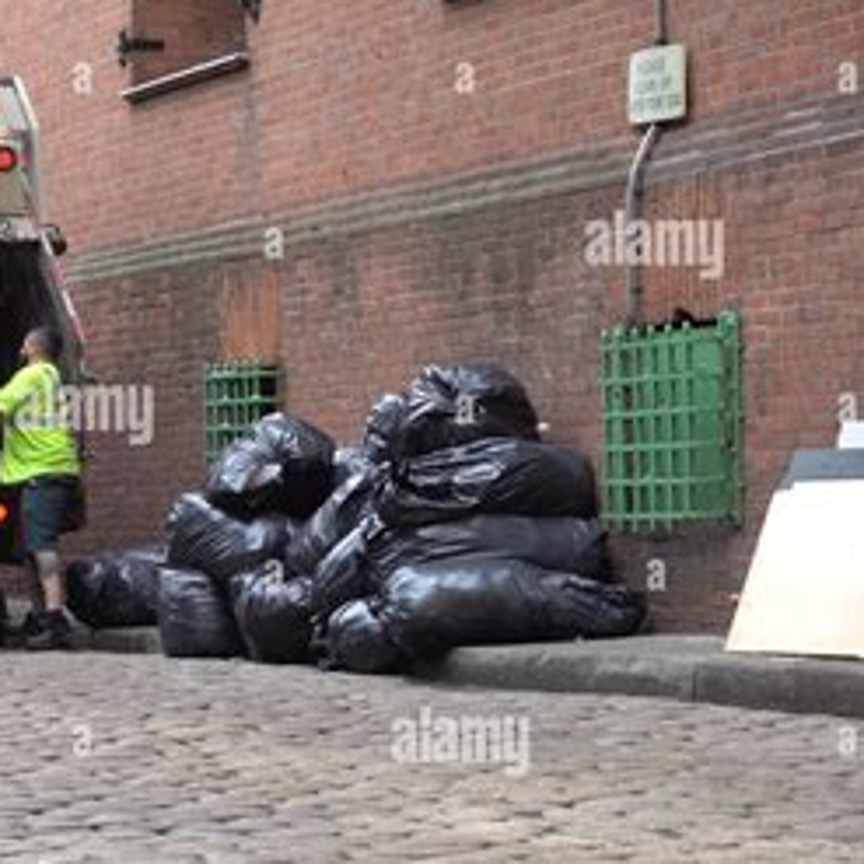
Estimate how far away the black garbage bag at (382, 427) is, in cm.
1174.2
